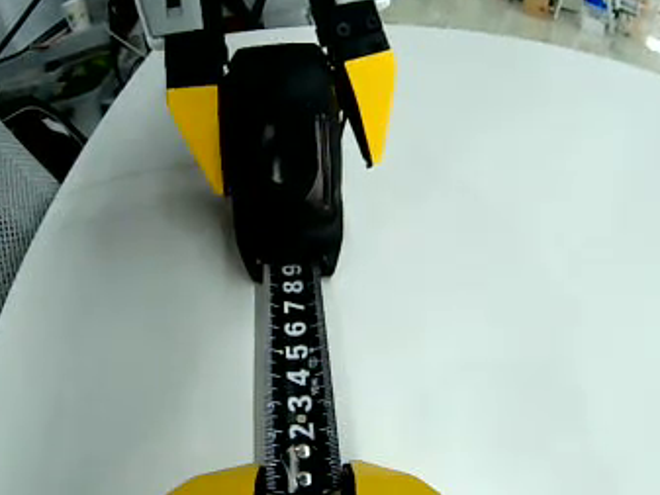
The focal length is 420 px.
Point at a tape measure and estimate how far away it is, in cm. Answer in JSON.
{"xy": [302, 433], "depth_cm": 12.4}
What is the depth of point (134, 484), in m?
0.125
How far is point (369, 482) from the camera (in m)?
0.088
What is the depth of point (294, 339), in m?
0.149
